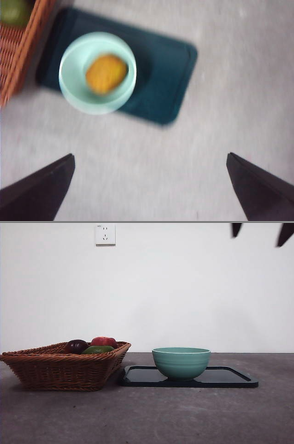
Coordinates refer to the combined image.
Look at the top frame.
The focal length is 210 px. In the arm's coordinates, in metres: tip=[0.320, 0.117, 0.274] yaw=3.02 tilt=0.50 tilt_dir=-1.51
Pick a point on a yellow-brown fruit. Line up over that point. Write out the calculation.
Yellow-brown fruit: at (14, 12)
Where the gripper would land: (163, 143)
Gap right in the picture ≈ -0.239 m
Gap up in the picture ≈ 0.206 m
Picture right, in the arm's axes = (cos(yaw), sin(yaw)) = (cos(3.02), sin(3.02)) = (-0.993, 0.121)
Picture up, in the arm's axes = (-sin(yaw), cos(yaw)) = (-0.121, -0.993)
Move = gap right × picture right + gap up × picture up = -0.239 × (-0.993, 0.121) + 0.206 × (-0.121, -0.993) = (0.212, -0.233) m
Goal = tip + move = (0.320, 0.117) + (0.212, -0.233) = (0.532, -0.116) m
Distance to move = √(0.212² + (-0.233)²) = 0.315 m
Lined up before the move (within 0.02 m)? 0.315 ≥ 0.02, so no
